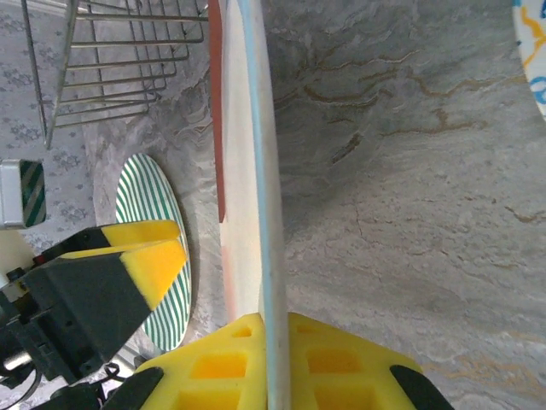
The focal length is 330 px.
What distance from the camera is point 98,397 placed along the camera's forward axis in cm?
41.5

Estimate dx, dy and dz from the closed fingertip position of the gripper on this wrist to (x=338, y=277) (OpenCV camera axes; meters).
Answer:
(0.037, 0.007, 0.105)

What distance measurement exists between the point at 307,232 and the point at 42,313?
0.492 ft

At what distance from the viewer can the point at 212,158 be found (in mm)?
294

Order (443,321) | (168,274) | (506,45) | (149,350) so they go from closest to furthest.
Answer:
(506,45)
(443,321)
(168,274)
(149,350)

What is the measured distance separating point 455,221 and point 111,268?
166 millimetres

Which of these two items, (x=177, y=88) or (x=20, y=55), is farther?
(x=20, y=55)

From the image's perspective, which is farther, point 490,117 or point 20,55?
point 20,55

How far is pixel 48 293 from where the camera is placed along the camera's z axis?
0.163 metres

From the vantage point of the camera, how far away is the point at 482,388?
0.142 m

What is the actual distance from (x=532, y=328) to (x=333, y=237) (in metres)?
0.099

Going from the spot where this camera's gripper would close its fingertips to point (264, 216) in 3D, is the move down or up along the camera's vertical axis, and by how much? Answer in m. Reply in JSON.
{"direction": "up", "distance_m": 0.033}

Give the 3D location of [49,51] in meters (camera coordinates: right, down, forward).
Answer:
(-0.490, -0.334, 0.718)

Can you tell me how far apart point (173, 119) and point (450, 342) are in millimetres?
312

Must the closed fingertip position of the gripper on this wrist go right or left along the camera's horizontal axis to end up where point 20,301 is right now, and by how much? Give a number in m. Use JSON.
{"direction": "left", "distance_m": 0.141}

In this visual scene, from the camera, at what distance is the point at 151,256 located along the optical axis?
0.183 metres

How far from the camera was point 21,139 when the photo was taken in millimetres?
664

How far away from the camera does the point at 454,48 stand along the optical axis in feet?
0.448

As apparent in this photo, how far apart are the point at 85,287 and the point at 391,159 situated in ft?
0.540

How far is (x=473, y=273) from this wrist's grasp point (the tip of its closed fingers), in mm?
96

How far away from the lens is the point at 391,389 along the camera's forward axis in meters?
0.056

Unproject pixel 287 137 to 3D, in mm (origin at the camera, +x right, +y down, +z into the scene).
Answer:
(9, -45, 219)

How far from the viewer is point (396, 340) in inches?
6.76

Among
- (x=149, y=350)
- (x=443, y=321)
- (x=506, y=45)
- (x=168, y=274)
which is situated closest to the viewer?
(x=506, y=45)

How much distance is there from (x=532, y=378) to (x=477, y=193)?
0.244 feet

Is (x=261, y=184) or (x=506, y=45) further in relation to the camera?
(x=506, y=45)

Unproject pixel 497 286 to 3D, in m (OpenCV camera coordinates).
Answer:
(0.091, 0.033, 0.134)
